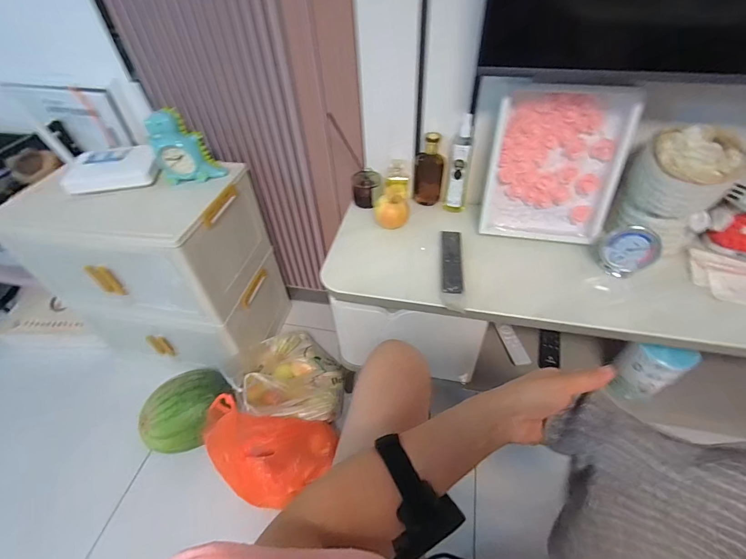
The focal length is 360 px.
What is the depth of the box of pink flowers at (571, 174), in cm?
67.1
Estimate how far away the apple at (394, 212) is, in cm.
75.3
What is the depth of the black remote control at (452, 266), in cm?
66.8
